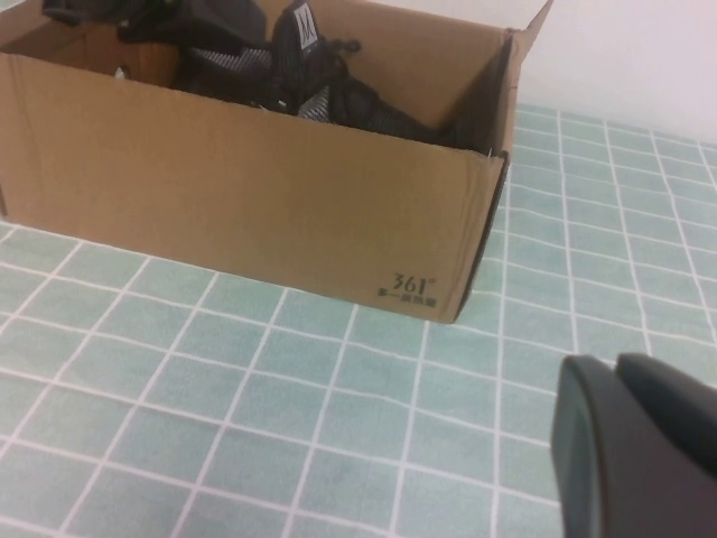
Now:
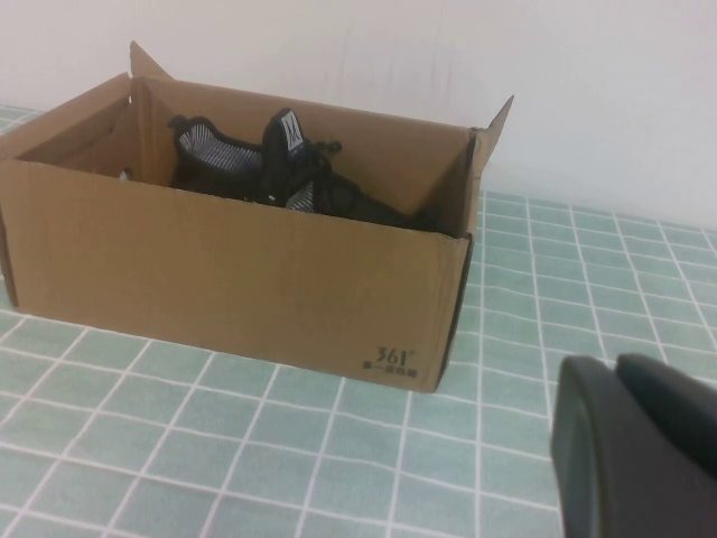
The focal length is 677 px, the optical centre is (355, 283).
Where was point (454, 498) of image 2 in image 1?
[471, 438]
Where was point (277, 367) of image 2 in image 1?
[285, 290]
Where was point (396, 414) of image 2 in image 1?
[411, 345]
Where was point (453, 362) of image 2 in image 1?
[474, 291]
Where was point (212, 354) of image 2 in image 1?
[215, 275]
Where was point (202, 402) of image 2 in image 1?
[204, 327]
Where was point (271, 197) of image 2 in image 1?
[281, 103]
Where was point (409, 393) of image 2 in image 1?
[426, 324]
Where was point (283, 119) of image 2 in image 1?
[297, 12]
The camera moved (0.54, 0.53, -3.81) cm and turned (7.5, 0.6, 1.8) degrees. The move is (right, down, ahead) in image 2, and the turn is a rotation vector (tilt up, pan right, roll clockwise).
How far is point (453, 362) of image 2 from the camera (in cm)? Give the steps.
In image 1: (474, 291)
Lens distortion: small
Without the rotation = (474, 291) rotated by (-7.5, -0.6, -1.8) degrees = (469, 376)
Disparity in x = 469 − 453 = 16 px
Pixels from centre = 469 − 355 = 114 px
Depth = (focal length × move right − pixels from centre × move ahead) ÷ disparity = (677 × 0.54 − 114 × (-3.81)) ÷ 16 = (365.58 − (-434.34)) ÷ 16 = 799.92 ÷ 16 = 50.0 cm
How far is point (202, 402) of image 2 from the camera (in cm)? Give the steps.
In image 1: (204, 327)
Lens distortion: small
Without the rotation = (204, 327) rotated by (-7.5, -0.6, -1.8) degrees = (197, 422)
Disparity in y = 422 − 402 = 20 px
Pixels from centre = 422 − 283 = 139 px
Depth = (focal length × move down − pixels from centre × move ahead) ÷ disparity = (677 × 0.53 − 139 × (-3.81)) ÷ 20 = (358.81 − (-529.59)) ÷ 20 = 888.4 ÷ 20 = 44.4 cm
